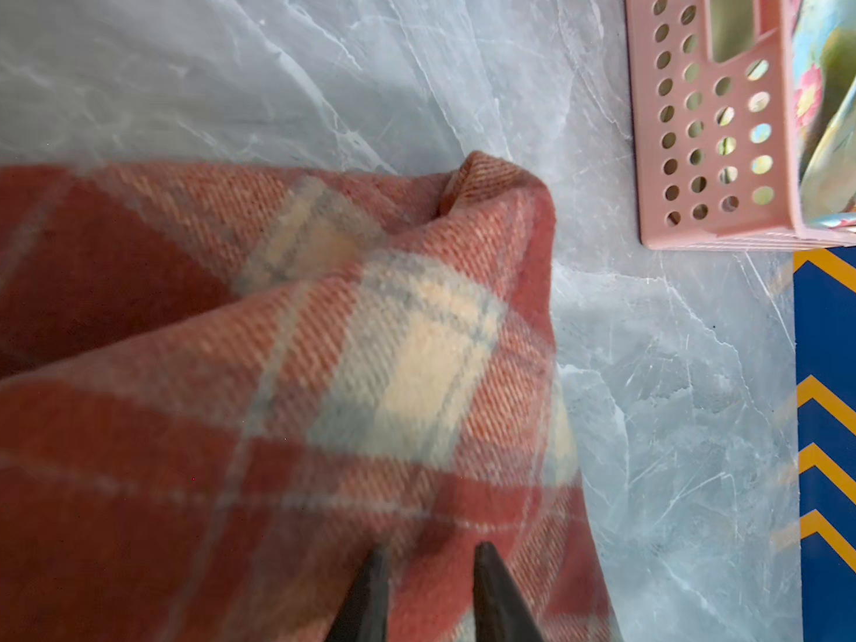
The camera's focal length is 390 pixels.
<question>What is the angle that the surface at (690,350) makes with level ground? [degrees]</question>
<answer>About 0 deg</answer>
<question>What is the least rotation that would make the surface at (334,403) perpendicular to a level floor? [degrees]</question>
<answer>About 76 deg</answer>
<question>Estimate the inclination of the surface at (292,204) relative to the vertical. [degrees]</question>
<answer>About 74 deg</answer>
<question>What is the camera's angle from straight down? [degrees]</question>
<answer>About 33 deg</answer>
